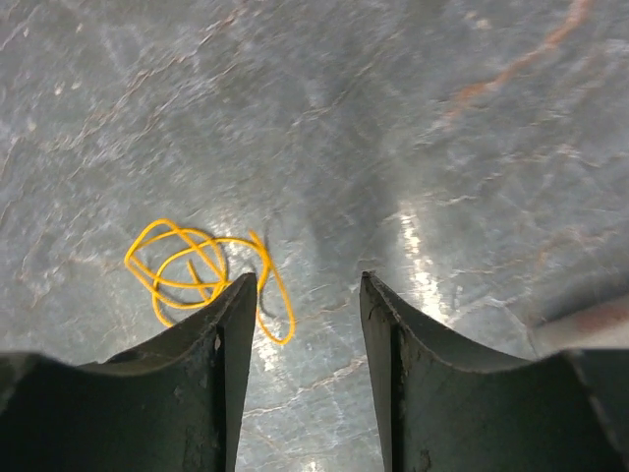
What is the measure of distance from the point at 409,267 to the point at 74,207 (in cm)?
18.8

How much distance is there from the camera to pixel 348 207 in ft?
0.65

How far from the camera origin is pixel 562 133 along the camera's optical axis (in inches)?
7.07

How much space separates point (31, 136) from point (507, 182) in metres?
0.25

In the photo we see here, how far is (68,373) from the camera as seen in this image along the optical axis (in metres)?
0.04

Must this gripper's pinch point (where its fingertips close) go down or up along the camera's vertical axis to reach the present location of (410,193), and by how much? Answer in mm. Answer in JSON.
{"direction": "up", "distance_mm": 40}

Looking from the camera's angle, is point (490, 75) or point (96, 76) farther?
point (96, 76)

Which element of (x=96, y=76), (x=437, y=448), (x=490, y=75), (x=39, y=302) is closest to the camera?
(x=437, y=448)

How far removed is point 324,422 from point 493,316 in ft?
0.37

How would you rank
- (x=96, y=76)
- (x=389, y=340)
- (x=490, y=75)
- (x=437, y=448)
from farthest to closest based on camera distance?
(x=96, y=76)
(x=490, y=75)
(x=389, y=340)
(x=437, y=448)

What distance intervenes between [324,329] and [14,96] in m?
0.21

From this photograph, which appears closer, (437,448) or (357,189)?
(437,448)

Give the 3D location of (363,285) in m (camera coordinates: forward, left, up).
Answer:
(0.137, -0.018, -0.017)

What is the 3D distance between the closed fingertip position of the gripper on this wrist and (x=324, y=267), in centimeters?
5.6

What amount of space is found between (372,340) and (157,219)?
0.472ft

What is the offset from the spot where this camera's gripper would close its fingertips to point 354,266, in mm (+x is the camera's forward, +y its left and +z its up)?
(53, -24, 2)

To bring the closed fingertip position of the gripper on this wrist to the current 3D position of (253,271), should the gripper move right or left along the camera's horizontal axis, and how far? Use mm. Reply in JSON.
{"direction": "left", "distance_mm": 30}

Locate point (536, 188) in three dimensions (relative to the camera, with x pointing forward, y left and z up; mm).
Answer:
(185, -109, 23)

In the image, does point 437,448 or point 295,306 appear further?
point 295,306

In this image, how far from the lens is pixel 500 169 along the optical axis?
0.609 feet

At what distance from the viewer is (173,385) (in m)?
0.06

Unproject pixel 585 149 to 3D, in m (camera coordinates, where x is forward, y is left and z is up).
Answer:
(0.180, -0.129, 0.041)

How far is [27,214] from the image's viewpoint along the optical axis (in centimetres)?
21.8

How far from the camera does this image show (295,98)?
19.1 centimetres

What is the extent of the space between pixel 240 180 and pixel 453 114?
11.1 cm

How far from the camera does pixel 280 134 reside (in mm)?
194

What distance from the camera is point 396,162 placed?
0.625 feet
